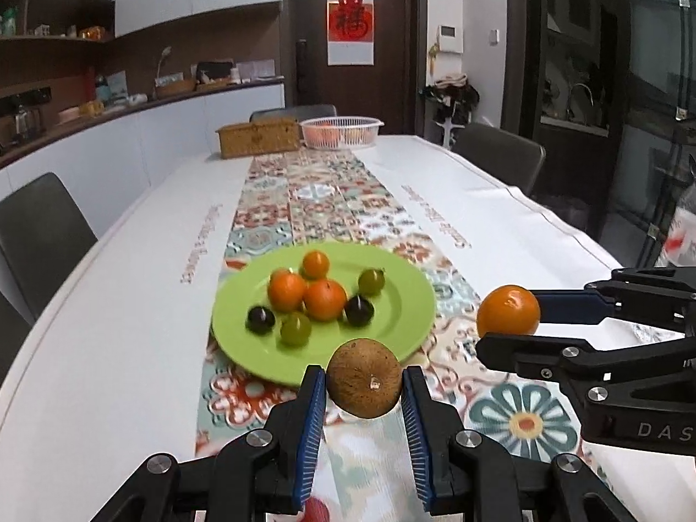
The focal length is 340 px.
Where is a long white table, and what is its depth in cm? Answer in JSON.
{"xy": [92, 334], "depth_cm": 30.0}
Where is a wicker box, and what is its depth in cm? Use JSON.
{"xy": [258, 137], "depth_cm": 92.4}
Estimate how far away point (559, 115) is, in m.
2.188
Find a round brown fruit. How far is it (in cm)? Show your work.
Position in the image: (364, 376)
Endpoints: (362, 418), (365, 338)
Apparent size = sqrt((365 - 362)^2 + (418 - 338)^2) = 80 px
Actual size: about 2.8 cm
Distance = focal length * actual size / apparent size = 340 * 2.8 / 80 = 11.9 cm
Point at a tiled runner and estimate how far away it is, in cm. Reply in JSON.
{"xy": [312, 191], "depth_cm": 64.3}
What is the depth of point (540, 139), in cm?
180.8
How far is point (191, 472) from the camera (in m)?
0.068
